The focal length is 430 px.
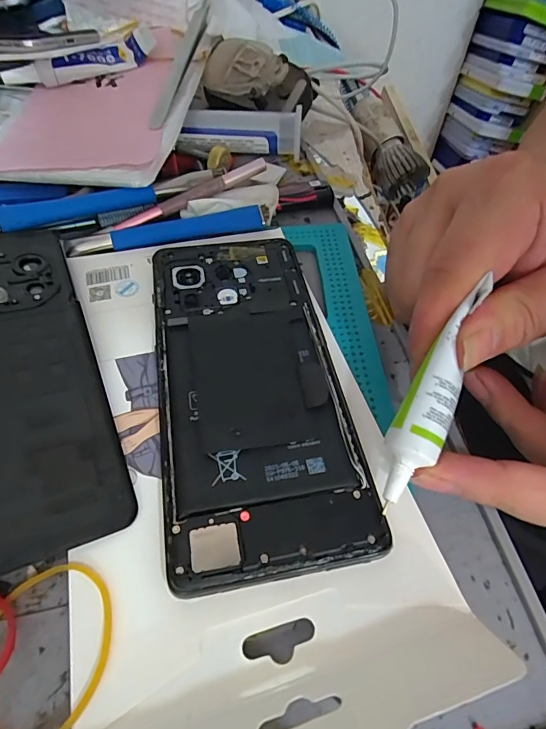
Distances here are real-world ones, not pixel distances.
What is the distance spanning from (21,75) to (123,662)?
0.35 meters

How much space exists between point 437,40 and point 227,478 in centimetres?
106.0

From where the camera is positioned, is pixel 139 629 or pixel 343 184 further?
pixel 343 184

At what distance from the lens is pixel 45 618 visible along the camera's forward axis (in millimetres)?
137

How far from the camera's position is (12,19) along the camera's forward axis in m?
0.32

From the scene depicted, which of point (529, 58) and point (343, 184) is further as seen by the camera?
point (529, 58)

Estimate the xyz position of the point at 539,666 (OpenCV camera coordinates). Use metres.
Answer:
(0.085, 0.096, 0.135)

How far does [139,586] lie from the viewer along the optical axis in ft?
0.45

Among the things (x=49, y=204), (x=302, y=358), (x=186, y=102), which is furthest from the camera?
(x=186, y=102)

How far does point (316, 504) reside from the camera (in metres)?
0.15

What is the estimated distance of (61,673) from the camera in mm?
128

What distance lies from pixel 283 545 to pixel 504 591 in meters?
0.08

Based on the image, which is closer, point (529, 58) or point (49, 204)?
point (49, 204)

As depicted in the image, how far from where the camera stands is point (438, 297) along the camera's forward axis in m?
0.15

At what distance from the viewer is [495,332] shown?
0.15m

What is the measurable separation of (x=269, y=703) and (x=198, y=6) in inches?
16.97

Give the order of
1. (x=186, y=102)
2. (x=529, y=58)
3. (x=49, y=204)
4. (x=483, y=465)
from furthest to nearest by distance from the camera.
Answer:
(x=529, y=58) → (x=186, y=102) → (x=49, y=204) → (x=483, y=465)

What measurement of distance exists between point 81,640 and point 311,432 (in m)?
0.10

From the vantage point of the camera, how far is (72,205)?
0.23 meters

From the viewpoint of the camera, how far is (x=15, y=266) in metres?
0.20

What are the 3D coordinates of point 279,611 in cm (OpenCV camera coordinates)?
(0.2, 7.8, 13.4)

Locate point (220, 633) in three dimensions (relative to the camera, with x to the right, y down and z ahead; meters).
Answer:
(-0.016, 0.081, 0.129)

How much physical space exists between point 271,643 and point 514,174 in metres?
0.18
